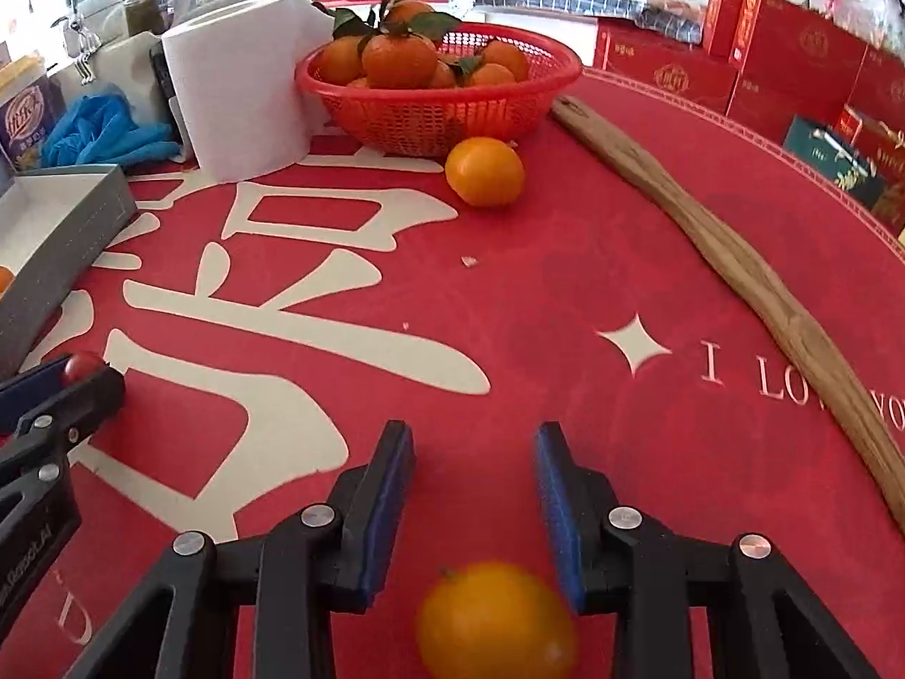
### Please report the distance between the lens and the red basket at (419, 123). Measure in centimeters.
20.1 cm

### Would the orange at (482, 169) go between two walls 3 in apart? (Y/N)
Y

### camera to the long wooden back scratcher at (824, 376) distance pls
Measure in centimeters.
13.6 cm

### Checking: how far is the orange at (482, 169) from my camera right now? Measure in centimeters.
18.2 cm

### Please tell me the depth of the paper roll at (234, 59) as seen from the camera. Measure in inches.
6.7 in

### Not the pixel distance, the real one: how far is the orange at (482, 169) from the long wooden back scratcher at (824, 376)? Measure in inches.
6.8 in

